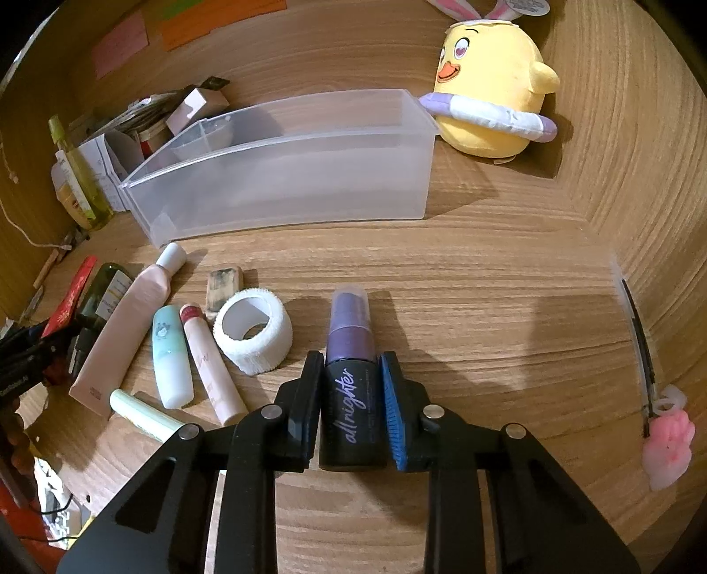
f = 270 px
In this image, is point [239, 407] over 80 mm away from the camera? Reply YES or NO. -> YES
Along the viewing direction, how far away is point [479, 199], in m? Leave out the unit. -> 0.21
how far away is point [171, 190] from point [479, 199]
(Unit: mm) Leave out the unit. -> 261
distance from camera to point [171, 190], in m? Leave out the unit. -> 0.17
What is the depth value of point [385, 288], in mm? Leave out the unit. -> 163
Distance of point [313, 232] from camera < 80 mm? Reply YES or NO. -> NO
